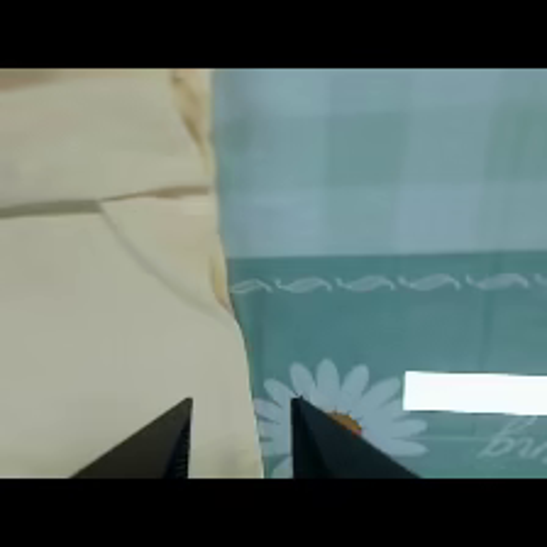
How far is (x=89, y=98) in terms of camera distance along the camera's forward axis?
30.1 cm

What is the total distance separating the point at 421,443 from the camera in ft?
1.22

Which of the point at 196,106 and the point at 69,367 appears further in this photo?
the point at 69,367

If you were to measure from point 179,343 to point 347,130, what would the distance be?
0.554ft

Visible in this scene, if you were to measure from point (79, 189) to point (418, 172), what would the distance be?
0.625ft

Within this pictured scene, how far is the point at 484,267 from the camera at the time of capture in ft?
1.01

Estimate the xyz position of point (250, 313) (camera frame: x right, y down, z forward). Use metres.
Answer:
(0.008, 0.006, 0.348)

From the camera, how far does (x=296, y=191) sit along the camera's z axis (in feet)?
1.01

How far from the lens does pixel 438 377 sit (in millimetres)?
346

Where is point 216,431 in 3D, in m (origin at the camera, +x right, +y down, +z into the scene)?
(-0.015, 0.090, 0.397)

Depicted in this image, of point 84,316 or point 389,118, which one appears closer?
point 389,118

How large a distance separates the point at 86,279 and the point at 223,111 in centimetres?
13.9

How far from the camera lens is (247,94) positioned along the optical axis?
286 mm

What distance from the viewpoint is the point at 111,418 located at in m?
0.41

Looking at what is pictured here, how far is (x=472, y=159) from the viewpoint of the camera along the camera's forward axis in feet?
0.93

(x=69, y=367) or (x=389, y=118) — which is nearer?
(x=389, y=118)

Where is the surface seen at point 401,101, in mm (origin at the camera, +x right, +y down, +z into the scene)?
(81, -100, 276)

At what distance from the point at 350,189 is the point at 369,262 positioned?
0.04m

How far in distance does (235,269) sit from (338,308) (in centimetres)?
6.6

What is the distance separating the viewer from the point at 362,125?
285mm

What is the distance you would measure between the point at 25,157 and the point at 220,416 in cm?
20.8
